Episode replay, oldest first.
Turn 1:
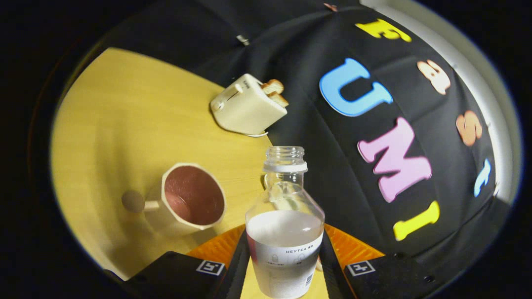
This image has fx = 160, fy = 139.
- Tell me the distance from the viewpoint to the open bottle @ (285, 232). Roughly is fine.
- 9 cm.
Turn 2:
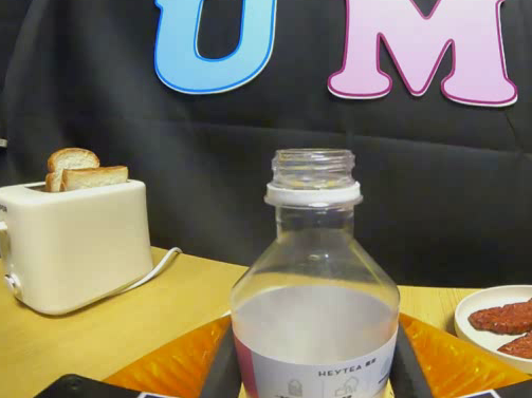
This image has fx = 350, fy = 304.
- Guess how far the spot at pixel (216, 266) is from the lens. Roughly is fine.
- 56 cm.
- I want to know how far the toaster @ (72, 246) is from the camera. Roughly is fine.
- 38 cm.
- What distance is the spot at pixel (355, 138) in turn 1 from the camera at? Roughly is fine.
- 64 cm.
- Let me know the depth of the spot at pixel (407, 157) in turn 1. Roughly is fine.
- 53 cm.
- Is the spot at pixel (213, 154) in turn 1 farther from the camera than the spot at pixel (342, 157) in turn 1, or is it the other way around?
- The spot at pixel (342, 157) in turn 1.
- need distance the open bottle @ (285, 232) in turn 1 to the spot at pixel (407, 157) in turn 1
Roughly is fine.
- 76 cm.
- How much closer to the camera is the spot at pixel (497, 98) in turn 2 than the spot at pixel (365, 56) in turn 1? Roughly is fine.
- 15 cm.
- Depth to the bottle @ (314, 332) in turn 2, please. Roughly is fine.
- 10 cm.
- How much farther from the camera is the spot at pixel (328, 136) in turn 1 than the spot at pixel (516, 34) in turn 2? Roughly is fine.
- 26 cm.
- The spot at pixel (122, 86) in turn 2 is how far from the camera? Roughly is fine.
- 73 cm.
